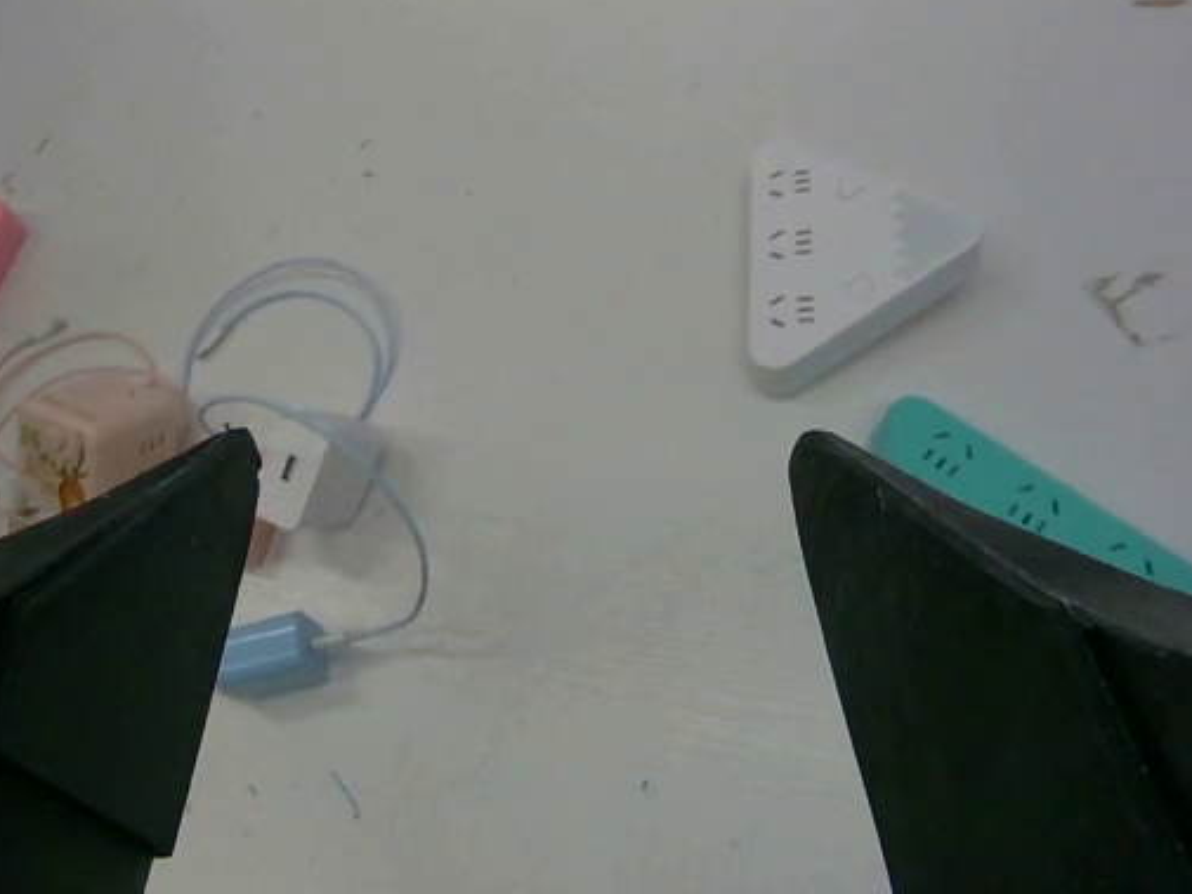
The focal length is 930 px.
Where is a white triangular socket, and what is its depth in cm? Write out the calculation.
Position in the image: (858, 263)
Edges: (744, 270), (973, 270)
Apparent span = 973 - 744 = 229 px
True span ~ 11.5 cm
Distance = focal length * true span / apparent span = 930 * 11.5 / 229 = 46.7 cm
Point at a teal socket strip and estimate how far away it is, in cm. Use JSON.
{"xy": [1044, 501], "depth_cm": 40.6}
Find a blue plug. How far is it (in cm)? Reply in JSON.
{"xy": [274, 654], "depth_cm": 41.4}
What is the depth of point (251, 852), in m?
0.411
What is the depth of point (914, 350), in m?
0.489
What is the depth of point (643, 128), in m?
0.591
